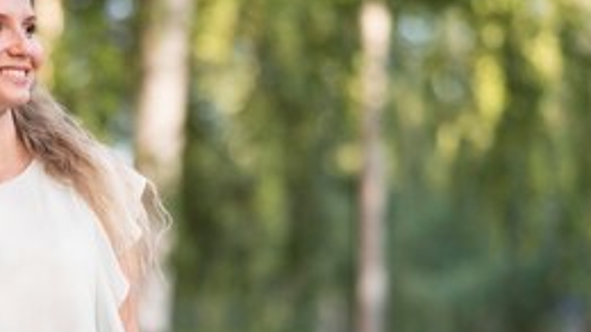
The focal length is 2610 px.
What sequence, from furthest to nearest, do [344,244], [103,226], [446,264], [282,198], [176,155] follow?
[446,264], [344,244], [282,198], [176,155], [103,226]

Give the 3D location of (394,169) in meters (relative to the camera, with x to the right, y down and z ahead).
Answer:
(0.83, 0.03, 21.81)

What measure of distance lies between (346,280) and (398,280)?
1666cm

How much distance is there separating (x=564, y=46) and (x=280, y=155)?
3.80 m

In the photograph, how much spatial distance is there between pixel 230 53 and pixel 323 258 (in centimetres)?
253

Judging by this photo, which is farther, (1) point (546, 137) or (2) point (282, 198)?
(2) point (282, 198)

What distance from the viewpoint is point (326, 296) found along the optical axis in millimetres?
23145

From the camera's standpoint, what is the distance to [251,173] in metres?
20.6

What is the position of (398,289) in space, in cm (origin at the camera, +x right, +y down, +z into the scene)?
(176, 211, 4438)

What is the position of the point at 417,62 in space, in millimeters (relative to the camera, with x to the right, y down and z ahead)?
(876, -745, 18851)

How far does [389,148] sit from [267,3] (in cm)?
376

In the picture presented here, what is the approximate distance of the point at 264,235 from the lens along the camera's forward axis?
20888mm

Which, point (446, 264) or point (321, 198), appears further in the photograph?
point (446, 264)

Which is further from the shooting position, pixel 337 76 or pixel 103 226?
pixel 337 76

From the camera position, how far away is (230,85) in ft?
66.3

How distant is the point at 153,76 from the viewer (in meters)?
16.9

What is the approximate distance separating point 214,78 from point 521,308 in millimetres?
36493

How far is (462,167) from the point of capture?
17699mm

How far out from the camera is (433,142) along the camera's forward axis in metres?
18.5

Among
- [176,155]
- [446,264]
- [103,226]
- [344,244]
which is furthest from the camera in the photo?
[446,264]

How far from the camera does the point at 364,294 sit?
2085 cm

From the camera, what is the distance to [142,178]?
391cm

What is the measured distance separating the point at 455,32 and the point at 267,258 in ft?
11.2
